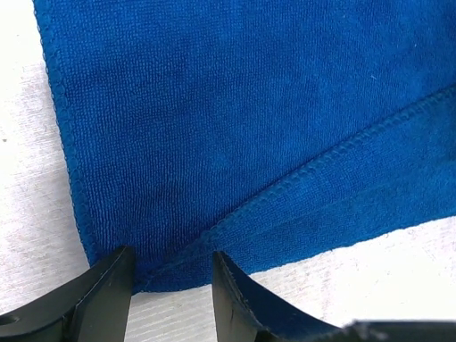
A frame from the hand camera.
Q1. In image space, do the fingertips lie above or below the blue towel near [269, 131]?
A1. below

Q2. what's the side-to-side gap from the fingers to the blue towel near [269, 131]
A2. 4.1 centimetres to the right

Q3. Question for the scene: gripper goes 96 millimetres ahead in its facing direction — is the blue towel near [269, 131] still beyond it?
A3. no

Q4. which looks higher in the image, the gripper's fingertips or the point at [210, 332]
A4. the gripper's fingertips

